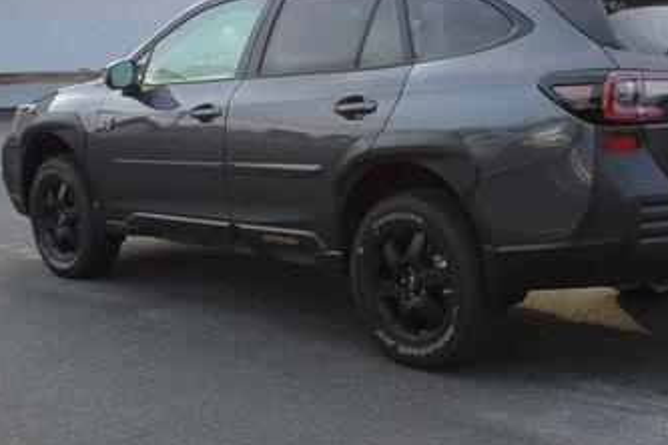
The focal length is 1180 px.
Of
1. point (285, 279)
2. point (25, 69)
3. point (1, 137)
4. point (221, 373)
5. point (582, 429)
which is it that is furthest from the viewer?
point (25, 69)

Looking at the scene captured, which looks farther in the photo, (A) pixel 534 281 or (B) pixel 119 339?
(B) pixel 119 339

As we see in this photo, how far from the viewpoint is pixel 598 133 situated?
4.56 metres

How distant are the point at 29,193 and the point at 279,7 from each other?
245cm

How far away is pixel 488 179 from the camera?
15.9 feet

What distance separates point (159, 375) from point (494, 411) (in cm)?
157

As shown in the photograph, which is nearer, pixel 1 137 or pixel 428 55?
pixel 428 55

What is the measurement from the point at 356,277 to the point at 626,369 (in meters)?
1.30

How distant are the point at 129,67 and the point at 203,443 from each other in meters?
2.92

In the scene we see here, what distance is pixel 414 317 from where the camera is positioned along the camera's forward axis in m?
5.31

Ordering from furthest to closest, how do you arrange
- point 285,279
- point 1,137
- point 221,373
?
point 1,137 → point 285,279 → point 221,373

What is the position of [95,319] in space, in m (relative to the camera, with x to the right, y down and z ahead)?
(-1.27, 0.52, 6.43)

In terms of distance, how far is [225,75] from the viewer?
6218mm

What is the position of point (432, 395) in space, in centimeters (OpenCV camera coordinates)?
(42, 73, 496)

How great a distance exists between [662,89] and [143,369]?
2.64m

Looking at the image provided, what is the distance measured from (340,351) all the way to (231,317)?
93 centimetres

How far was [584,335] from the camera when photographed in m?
5.78

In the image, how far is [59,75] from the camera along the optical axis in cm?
2168

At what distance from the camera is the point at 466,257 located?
16.3 feet

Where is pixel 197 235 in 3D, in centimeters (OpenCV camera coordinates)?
(-73, 7, 639)

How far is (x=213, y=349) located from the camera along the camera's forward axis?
578cm

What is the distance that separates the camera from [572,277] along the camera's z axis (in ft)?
15.6

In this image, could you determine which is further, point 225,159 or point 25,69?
point 25,69
